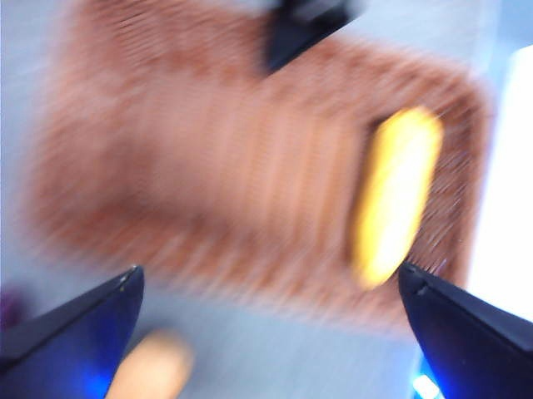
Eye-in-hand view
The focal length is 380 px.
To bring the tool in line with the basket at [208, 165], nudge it left.
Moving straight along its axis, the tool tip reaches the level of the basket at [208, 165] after 21.5 cm.
